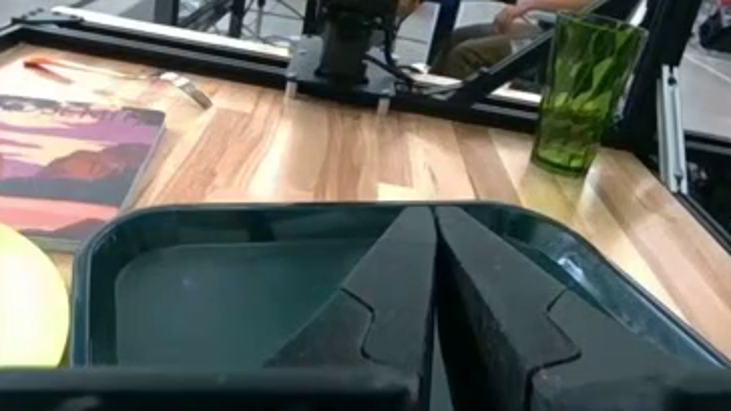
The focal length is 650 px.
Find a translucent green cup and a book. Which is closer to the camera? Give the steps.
Translucent green cup: pixel (597, 41), depth ≈ 64.6 cm
Book: pixel (35, 161), depth ≈ 47.7 cm
Compare the depths: 47.7 < 64.6
Answer: book
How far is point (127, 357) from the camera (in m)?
0.322
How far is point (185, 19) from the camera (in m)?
2.025
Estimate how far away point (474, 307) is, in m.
0.079
